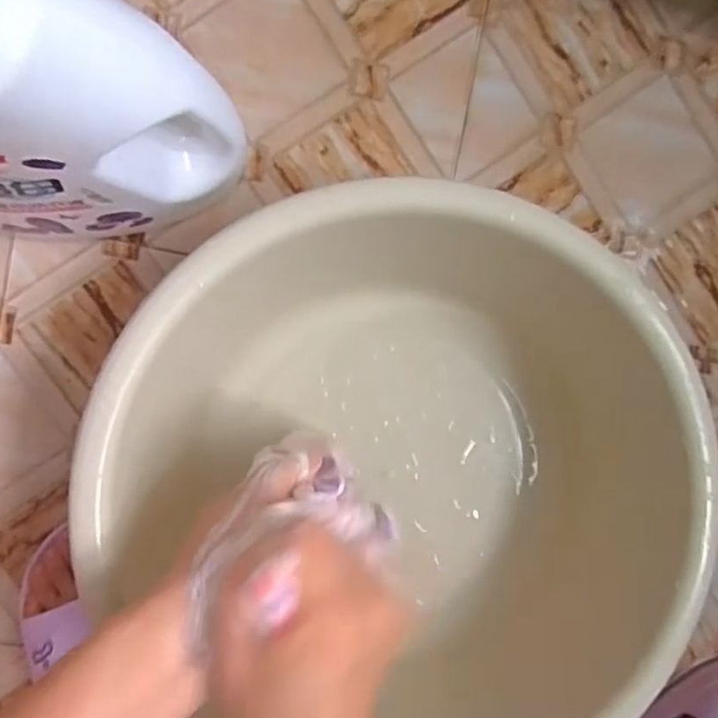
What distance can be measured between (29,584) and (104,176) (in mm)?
283

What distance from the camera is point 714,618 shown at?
503 mm

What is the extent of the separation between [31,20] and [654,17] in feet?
1.458

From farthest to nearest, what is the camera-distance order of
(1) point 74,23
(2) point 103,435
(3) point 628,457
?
(3) point 628,457
(2) point 103,435
(1) point 74,23

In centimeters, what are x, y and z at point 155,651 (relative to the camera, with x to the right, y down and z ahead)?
(-8.9, 12.8, 27.5)

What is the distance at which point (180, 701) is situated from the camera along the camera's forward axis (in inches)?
10.93

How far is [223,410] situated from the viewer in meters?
0.458

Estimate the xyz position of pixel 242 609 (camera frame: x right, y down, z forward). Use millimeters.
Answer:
(-46, 101, 252)

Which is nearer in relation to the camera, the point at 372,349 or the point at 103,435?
the point at 103,435

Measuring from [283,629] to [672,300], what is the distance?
41.2 centimetres

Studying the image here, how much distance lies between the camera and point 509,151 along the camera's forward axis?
0.483m

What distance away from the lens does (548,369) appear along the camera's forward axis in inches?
18.82

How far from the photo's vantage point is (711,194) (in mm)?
499

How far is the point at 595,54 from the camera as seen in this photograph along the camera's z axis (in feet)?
1.599

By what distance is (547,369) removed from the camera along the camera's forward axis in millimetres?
479

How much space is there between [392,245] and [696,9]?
0.975ft

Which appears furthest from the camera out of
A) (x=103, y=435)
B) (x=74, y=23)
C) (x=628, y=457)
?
(x=628, y=457)

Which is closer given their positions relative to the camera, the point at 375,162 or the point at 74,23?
the point at 74,23

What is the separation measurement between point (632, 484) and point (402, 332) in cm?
20.1

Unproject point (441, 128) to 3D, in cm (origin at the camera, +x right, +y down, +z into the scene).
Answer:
(6.2, -16.9, 48.0)

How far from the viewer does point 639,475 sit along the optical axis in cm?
45.1

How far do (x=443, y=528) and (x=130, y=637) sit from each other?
0.265 metres

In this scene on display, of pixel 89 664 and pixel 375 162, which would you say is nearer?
pixel 89 664
